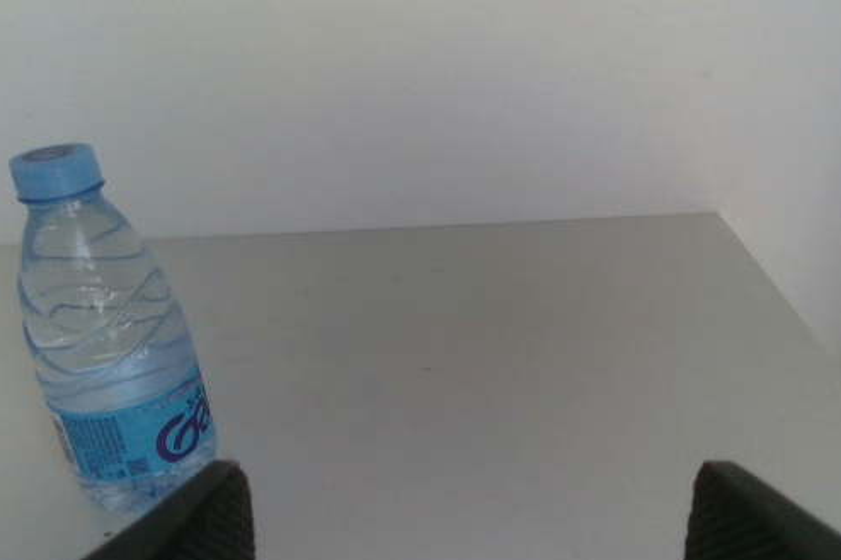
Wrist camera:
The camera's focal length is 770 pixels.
Lining my fingers up with the bottle takes a sideways move of 13.7 centimeters to the left.
The forward distance from the fingertips along the tool axis to the bottle is 18.4 centimeters.
